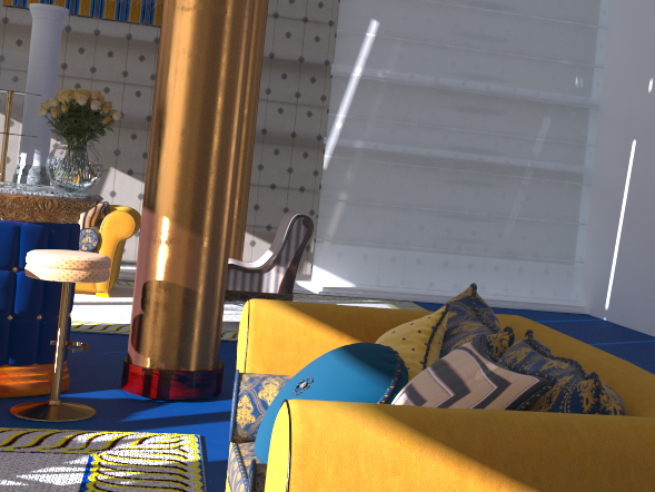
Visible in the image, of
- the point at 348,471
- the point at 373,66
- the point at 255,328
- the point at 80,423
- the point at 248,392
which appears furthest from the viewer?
the point at 373,66

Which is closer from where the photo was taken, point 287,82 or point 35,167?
point 35,167

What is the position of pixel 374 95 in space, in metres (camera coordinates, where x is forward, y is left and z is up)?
(11.75, -0.56, 1.81)

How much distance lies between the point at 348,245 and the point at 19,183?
592cm

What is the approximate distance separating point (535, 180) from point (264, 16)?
4.18 m

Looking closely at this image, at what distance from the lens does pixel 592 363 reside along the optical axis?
2.56 meters

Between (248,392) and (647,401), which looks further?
(248,392)

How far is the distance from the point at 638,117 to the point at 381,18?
326cm

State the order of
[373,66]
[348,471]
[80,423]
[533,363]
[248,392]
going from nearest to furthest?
[348,471] → [533,363] → [248,392] → [80,423] → [373,66]

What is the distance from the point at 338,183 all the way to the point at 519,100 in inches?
98.4

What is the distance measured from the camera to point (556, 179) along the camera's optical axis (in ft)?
39.9

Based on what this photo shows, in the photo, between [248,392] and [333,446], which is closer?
[333,446]

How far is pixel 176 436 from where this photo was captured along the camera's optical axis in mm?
4713

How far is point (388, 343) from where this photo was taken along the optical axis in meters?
2.82

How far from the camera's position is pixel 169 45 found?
540cm

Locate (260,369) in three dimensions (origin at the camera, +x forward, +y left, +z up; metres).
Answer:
(3.18, 0.21, -0.39)

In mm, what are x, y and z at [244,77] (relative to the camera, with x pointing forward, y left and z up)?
(5527, 463, 940)

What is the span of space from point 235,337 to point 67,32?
5.22m

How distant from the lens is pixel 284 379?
3.06 meters

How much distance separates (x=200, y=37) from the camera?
210 inches

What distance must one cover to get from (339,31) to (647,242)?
4330 millimetres

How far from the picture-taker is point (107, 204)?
1006cm

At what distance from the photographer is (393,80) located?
1177 cm
